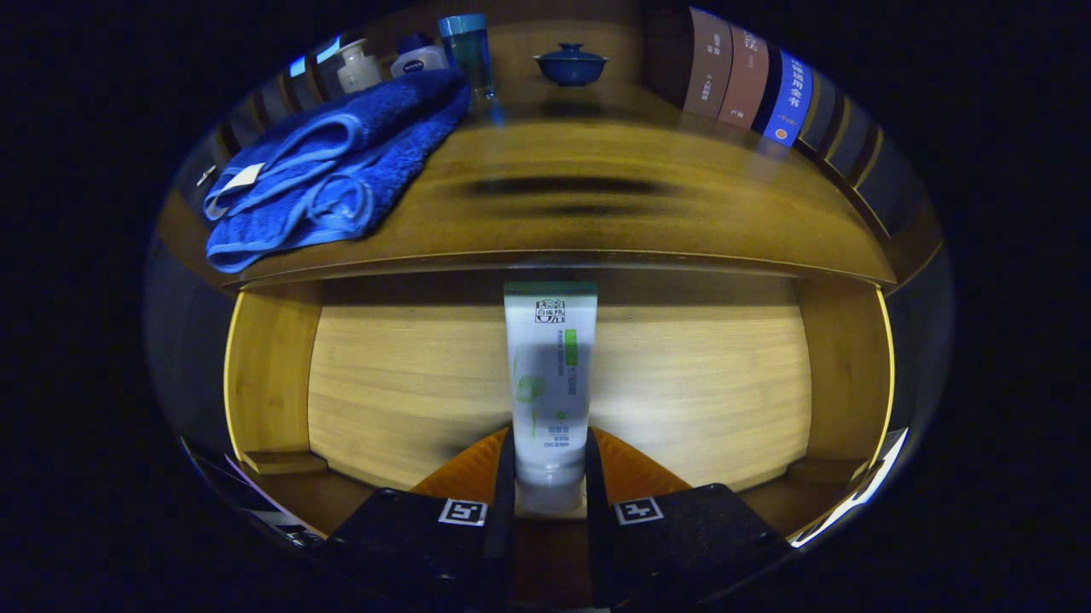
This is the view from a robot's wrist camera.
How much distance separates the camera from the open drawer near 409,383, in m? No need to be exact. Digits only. 0.20
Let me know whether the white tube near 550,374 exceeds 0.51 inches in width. Yes.
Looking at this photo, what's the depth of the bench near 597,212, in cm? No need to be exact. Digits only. 9
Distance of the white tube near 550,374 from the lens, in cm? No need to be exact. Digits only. 11
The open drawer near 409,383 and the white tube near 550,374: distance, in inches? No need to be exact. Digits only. 6
